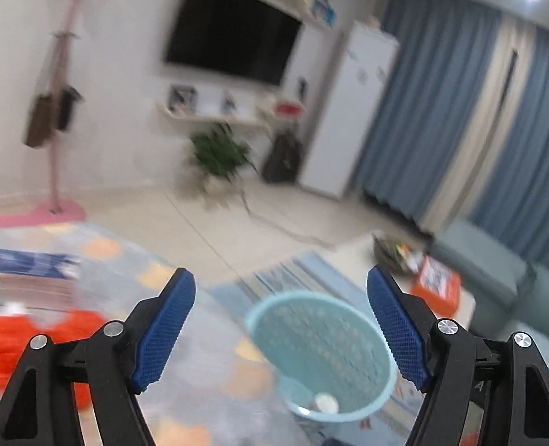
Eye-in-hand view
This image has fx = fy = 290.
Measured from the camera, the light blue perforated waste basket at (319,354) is 56.5 centimeters away.
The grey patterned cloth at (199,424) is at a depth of 20.3 centimeters.
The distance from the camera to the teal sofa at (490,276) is 131.3 centimeters.
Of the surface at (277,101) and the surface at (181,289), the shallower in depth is the surface at (181,289).
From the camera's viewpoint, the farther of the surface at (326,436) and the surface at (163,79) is the surface at (163,79).
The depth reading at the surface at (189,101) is 172.1 centimeters.
